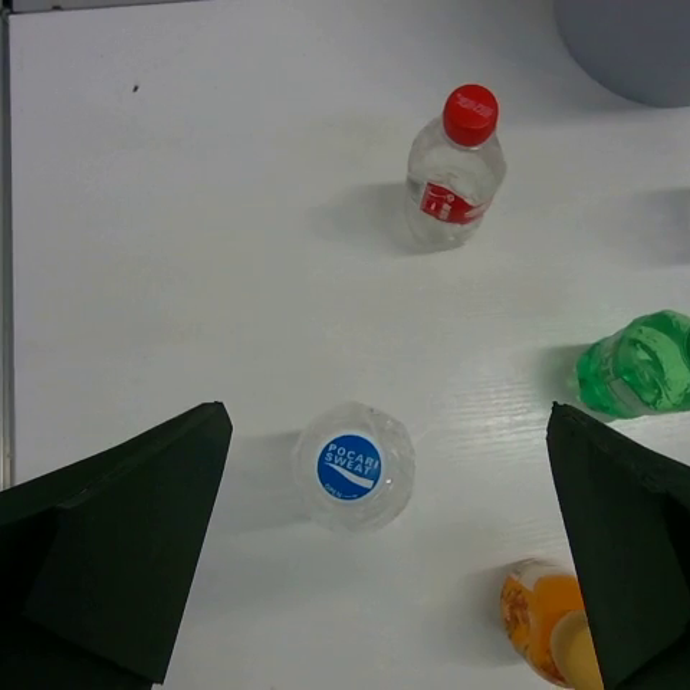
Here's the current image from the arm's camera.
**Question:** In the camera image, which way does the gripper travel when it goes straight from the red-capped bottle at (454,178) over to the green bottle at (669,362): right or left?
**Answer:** right

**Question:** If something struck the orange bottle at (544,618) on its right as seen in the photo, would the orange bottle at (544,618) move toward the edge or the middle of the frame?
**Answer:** the middle

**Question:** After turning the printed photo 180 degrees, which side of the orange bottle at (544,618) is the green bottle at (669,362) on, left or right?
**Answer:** left

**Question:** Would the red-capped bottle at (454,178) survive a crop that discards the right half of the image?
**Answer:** no

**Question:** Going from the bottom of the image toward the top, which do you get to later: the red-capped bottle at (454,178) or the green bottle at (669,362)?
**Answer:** the red-capped bottle

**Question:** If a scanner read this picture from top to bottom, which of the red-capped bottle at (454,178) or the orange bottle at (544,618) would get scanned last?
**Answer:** the orange bottle

